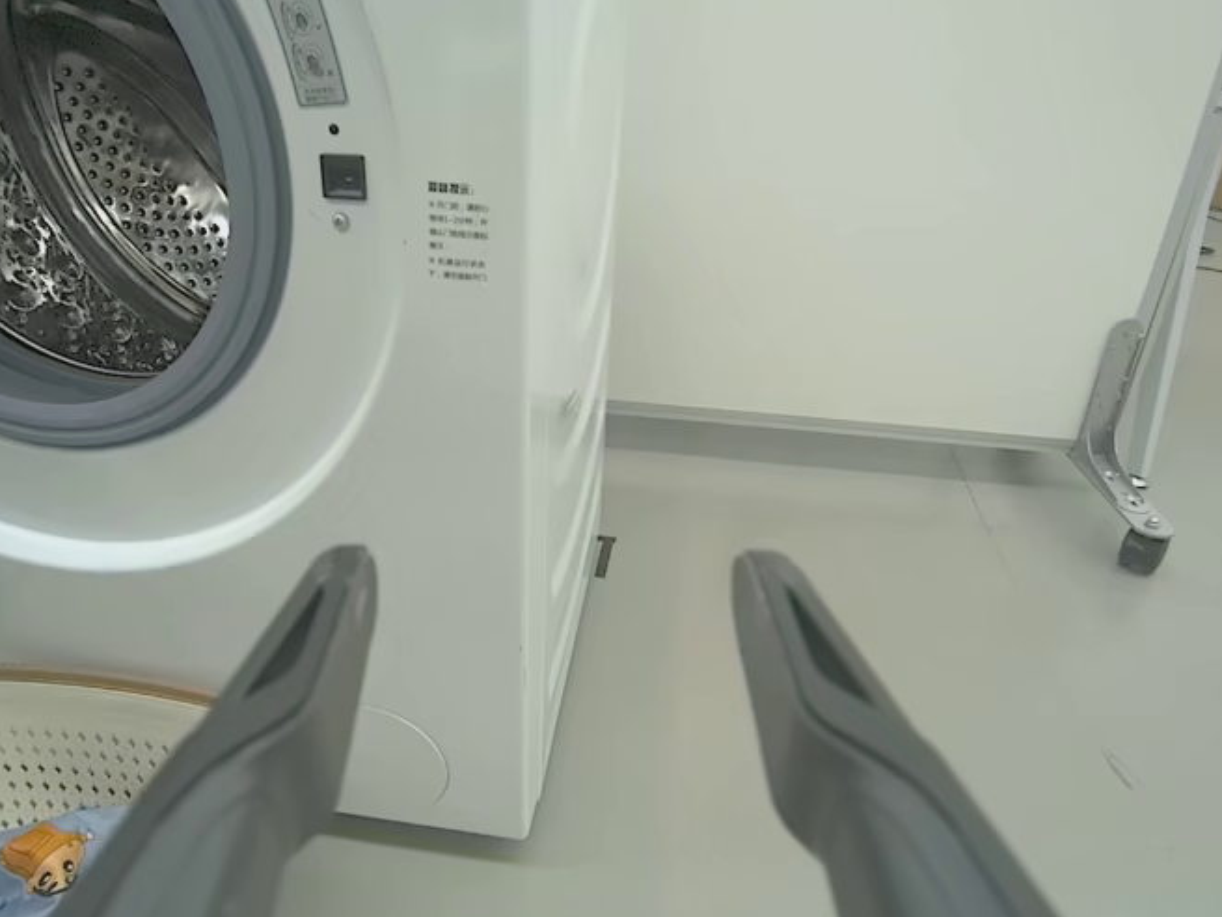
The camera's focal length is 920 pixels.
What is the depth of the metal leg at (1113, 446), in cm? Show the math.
True size ~ 24.8 cm
Endpoints: (1102, 350), (1129, 568)
Size in the image = sqrt((1129 - 1102)**2 + (568 - 350)**2) = 220 px
Depth = focal length * true size / size in the image = 920 * 24.8 / 220 = 103.7 cm
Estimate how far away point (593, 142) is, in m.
0.565
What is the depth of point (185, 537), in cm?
55.2
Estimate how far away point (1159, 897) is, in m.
0.618
